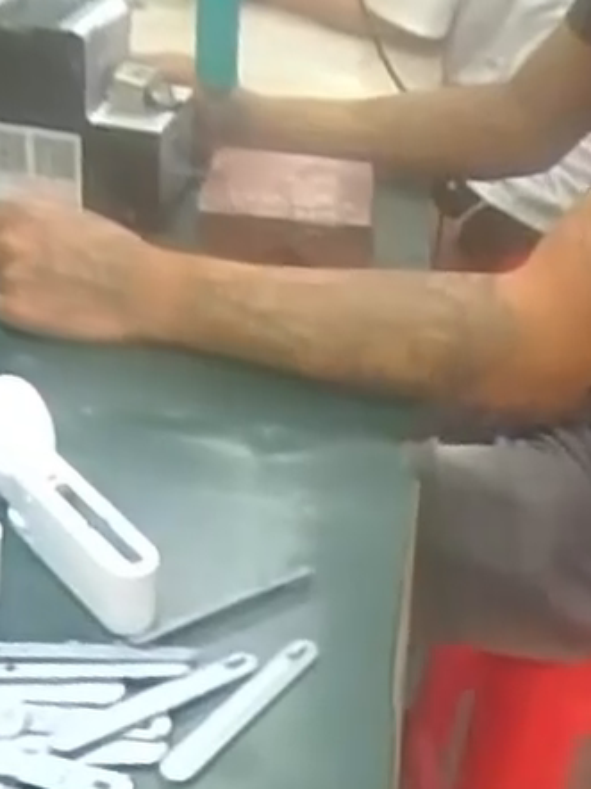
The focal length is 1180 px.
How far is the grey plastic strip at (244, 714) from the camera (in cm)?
48.8
